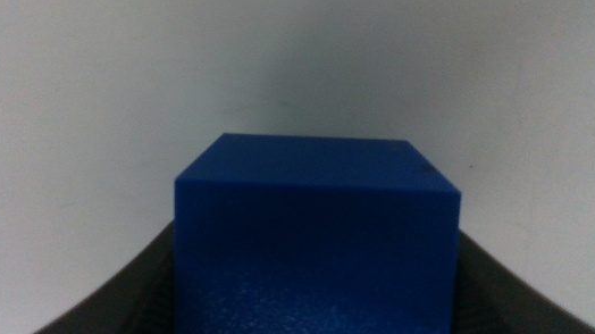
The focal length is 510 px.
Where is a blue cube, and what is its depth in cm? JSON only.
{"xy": [317, 218], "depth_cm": 9.9}
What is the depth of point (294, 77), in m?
0.157
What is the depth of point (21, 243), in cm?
16.7
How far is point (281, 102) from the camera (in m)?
0.159
